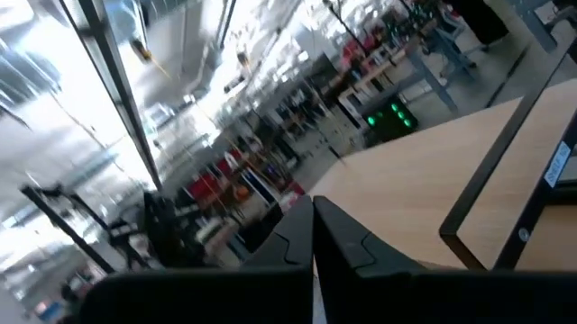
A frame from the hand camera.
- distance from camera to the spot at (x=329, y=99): 264 centimeters.
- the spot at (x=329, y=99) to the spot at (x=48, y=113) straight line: 239 centimeters.
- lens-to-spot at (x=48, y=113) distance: 242 centimeters.
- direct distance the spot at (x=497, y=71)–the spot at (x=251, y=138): 257 centimeters.
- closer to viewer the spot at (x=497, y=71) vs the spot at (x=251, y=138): The spot at (x=497, y=71).
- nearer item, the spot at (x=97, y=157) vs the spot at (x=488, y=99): The spot at (x=488, y=99).
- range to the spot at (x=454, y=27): 275 centimeters.
